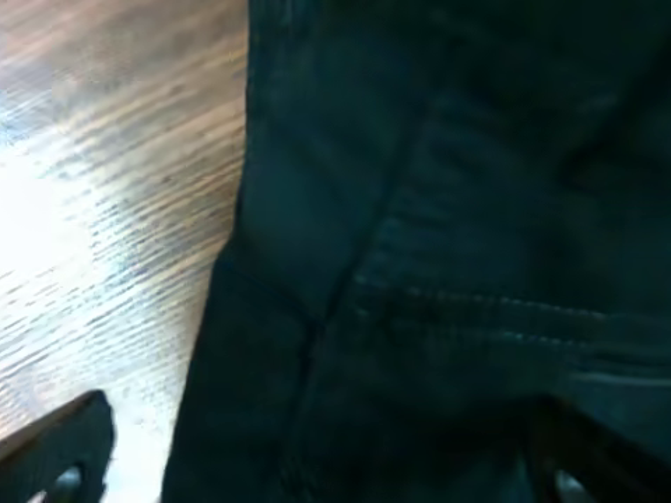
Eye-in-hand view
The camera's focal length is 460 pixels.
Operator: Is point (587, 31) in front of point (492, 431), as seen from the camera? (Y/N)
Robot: Y
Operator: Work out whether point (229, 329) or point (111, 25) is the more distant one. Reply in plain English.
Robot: Point (229, 329) is more distant.
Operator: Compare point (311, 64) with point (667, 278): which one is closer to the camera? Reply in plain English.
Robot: Closer: point (311, 64)
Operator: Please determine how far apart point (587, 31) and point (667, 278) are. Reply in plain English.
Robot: Around 7.6 cm.
